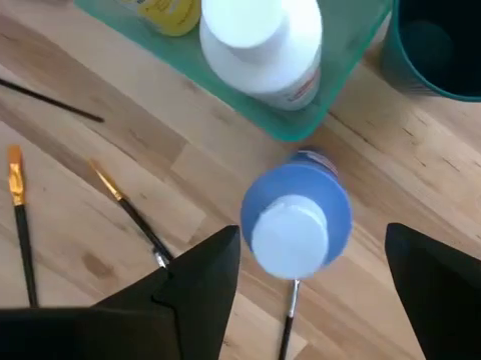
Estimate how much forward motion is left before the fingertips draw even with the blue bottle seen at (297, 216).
6 millimeters
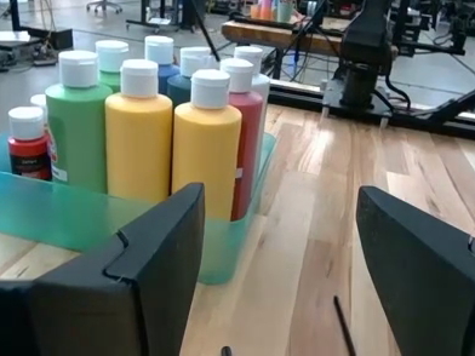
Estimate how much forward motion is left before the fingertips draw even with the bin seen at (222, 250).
168 millimeters
